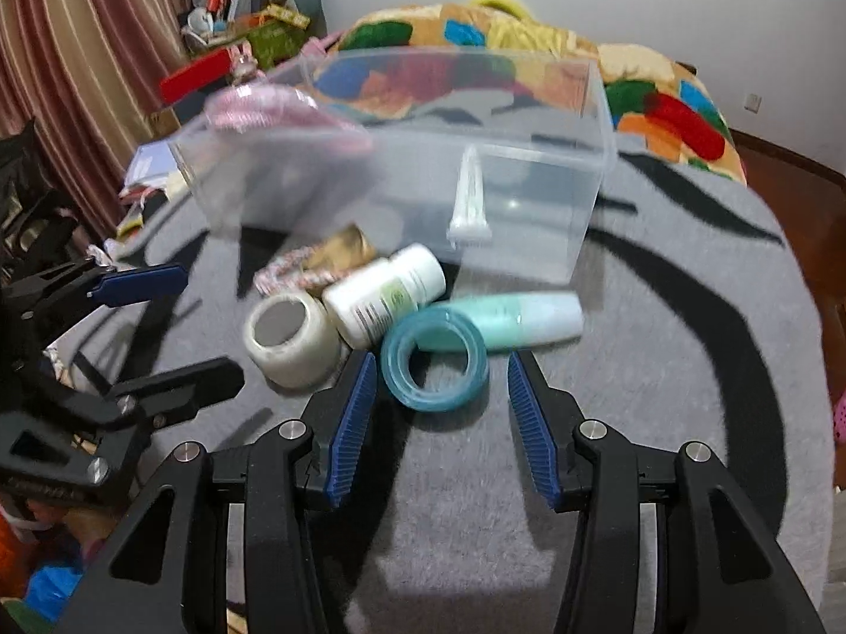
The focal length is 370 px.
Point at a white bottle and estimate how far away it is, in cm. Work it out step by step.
Position in the image: (385, 290)
Opposite edges: (335, 325), (437, 261)
Size in the image = sqrt((437 - 335)^2 + (325 - 261)^2) = 120 px
Real size ≈ 5.1 cm
Distance = focal length * real size / size in the image = 370 * 5.1 / 120 = 15.7 cm
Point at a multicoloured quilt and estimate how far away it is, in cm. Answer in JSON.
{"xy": [657, 101], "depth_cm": 50.2}
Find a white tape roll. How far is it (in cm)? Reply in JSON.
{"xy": [290, 338], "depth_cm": 13.7}
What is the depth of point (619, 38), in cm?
122.7
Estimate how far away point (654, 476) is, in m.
0.061
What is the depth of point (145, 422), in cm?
8.0
